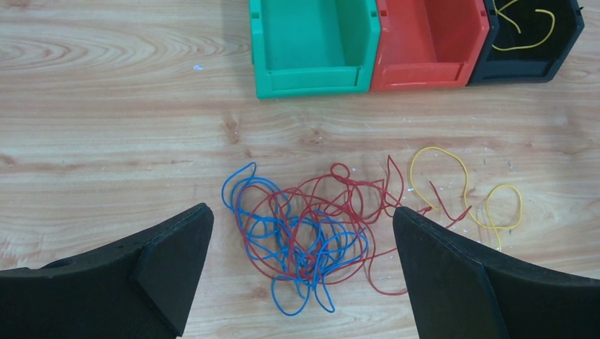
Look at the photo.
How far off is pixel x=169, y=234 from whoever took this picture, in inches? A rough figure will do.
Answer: 4
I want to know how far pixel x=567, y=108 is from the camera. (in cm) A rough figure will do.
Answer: 41
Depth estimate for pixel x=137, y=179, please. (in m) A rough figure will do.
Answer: 0.31
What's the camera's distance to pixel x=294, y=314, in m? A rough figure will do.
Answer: 0.29
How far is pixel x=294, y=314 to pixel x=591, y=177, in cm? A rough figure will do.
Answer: 42
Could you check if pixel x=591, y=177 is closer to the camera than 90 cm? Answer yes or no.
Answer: Yes
